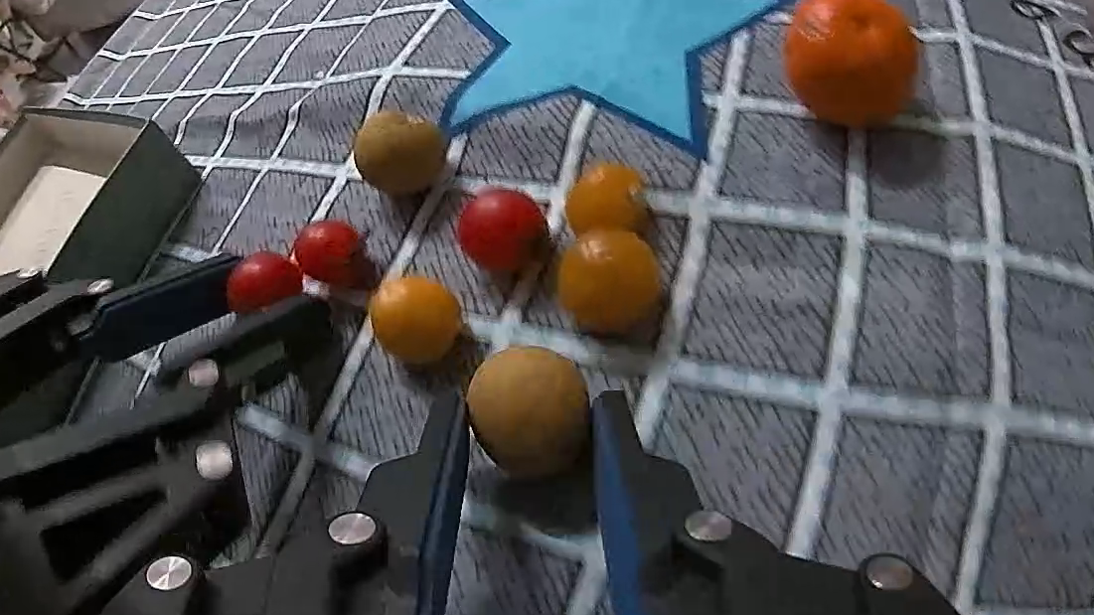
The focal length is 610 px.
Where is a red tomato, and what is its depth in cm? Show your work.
Position in the image: (499, 224)
Edge pixels: (471, 258), (530, 198)
Apparent size = √((530 - 471)² + (258 - 198)²) = 84 px
Physical size ≈ 2.0 cm
Distance = focal length · physical size / apparent size = 610 · 2.0 / 84 = 14.5 cm
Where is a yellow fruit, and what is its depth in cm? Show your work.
Position in the image: (527, 394)
Edge pixels: (525, 346), (530, 476)
Apparent size = √((530 - 525)² + (476 - 346)²) = 130 px
Physical size ≈ 2.6 cm
Distance = focal length · physical size / apparent size = 610 · 2.6 / 130 = 12.2 cm
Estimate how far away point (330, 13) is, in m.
0.264
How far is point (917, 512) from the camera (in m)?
0.096
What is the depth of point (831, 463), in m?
0.108
